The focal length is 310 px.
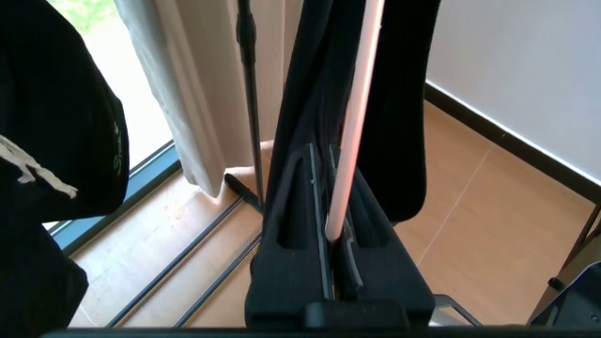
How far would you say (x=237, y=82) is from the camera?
0.839m

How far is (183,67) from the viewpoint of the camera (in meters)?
0.683

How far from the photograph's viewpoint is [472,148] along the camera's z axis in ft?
4.603

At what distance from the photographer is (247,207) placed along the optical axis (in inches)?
47.95

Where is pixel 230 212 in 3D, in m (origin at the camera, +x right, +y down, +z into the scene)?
(-0.264, 0.171, 1.197)

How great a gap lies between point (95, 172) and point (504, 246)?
1.357 m

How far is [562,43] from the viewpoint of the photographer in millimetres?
1018

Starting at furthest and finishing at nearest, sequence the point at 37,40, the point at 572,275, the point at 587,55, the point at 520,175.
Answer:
the point at 520,175
the point at 587,55
the point at 37,40
the point at 572,275

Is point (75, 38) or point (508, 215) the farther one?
point (508, 215)

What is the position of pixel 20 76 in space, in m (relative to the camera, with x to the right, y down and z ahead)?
(-0.334, -0.111, 0.364)

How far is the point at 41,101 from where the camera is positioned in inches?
15.32

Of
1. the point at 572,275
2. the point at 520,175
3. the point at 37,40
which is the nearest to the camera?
the point at 572,275

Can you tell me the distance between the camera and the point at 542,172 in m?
1.344

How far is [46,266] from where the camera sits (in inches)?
16.05

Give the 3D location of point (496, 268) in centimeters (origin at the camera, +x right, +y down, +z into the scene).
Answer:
(74.4, 37.5, 113.1)

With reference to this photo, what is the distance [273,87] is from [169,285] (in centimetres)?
77.1

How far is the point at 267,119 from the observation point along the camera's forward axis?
114.2cm

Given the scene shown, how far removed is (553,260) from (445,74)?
866 mm

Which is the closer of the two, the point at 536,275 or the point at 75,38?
the point at 75,38

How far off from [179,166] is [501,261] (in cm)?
132.5

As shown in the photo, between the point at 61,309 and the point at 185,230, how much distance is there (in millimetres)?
739

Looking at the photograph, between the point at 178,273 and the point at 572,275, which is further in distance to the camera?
the point at 178,273

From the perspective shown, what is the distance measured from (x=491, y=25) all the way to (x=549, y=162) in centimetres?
64.0
